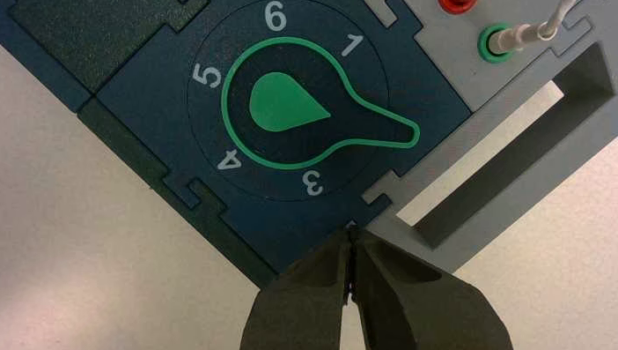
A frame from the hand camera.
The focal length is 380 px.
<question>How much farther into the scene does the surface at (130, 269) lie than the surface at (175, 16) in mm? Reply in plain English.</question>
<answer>The surface at (130, 269) sits 119 millimeters further back.</answer>
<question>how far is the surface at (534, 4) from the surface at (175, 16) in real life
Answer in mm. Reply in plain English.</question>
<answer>I'd say 125 millimeters.</answer>
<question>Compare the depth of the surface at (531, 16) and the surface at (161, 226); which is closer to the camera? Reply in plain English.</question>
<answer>The surface at (531, 16) is closer.</answer>
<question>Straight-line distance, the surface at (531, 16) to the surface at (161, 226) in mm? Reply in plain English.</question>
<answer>That's roughly 224 millimeters.</answer>
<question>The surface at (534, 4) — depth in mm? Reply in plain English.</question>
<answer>About 128 millimeters from the camera.</answer>
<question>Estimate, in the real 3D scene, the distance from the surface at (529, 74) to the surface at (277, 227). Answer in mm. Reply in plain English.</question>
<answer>Roughly 112 millimeters in a straight line.</answer>
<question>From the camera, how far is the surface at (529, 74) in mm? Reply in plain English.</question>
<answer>It's 135 millimeters away.</answer>
